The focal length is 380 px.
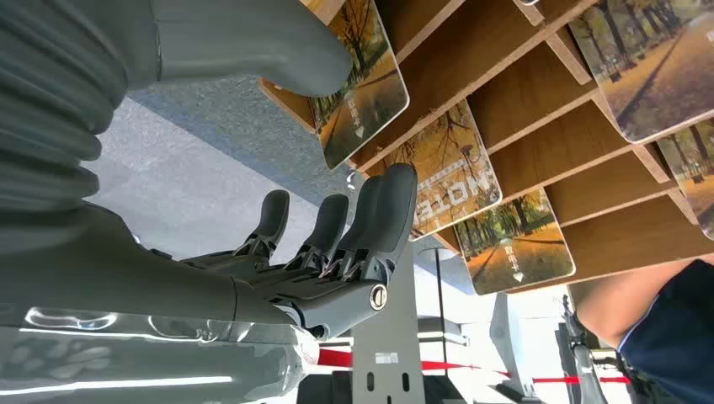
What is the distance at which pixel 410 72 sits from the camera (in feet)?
0.572
